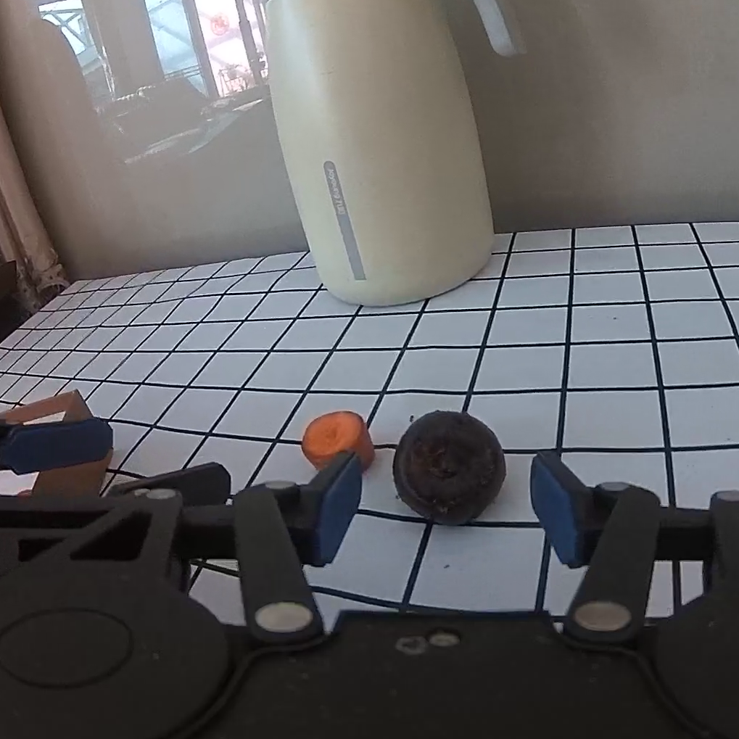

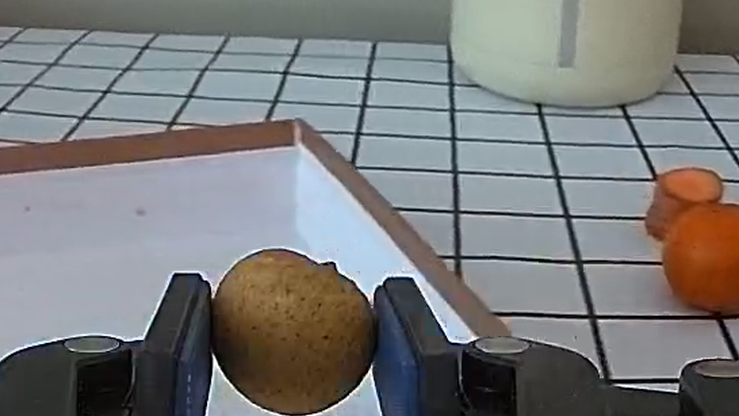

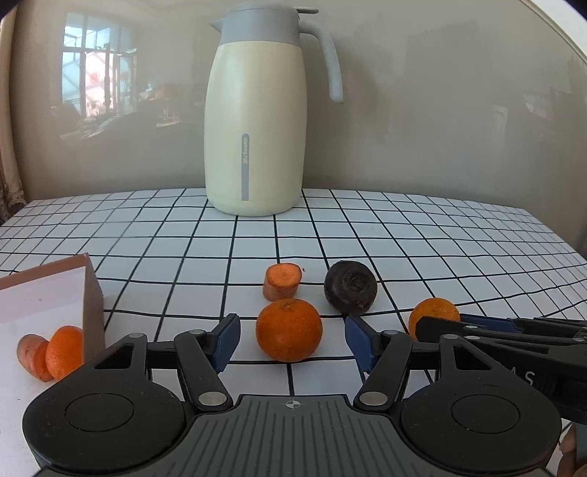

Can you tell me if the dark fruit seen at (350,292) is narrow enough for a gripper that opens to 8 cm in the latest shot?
Yes

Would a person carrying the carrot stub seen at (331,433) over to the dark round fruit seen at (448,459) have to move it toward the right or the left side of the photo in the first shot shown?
Right

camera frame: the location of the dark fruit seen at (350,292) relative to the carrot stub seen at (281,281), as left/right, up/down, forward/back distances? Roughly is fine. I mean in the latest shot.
Right by 5 cm, down by 1 cm and back by 1 cm

